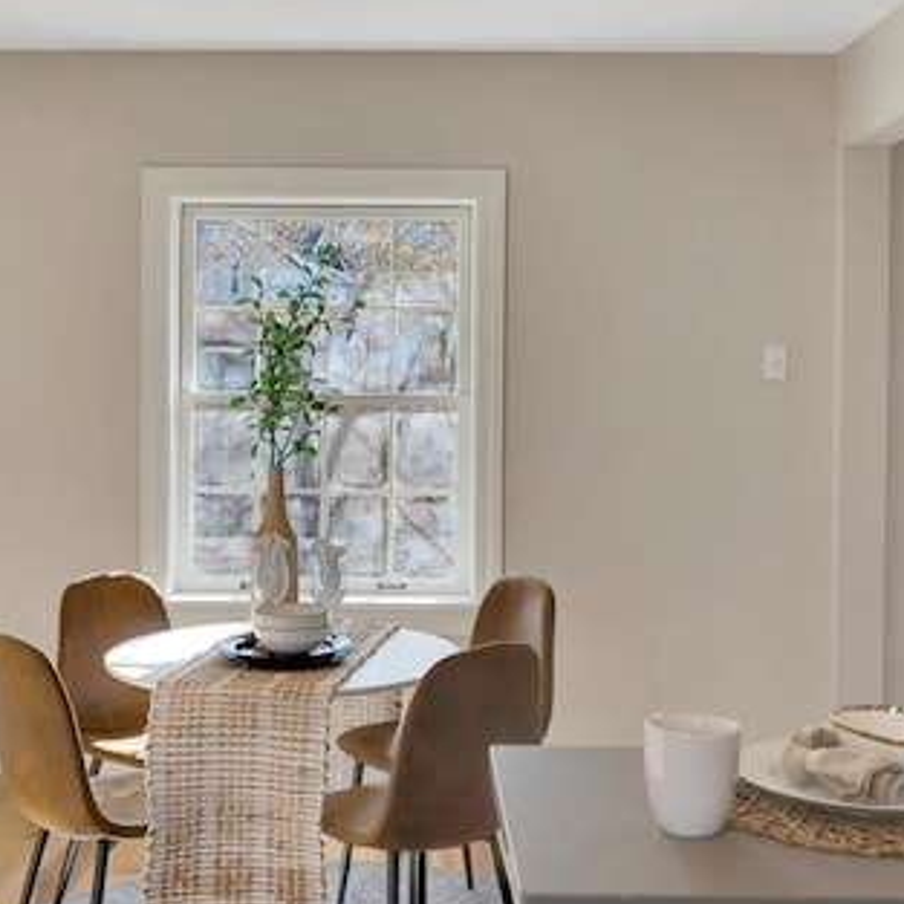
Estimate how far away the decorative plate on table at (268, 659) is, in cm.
290.1
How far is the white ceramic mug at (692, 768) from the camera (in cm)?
126.4
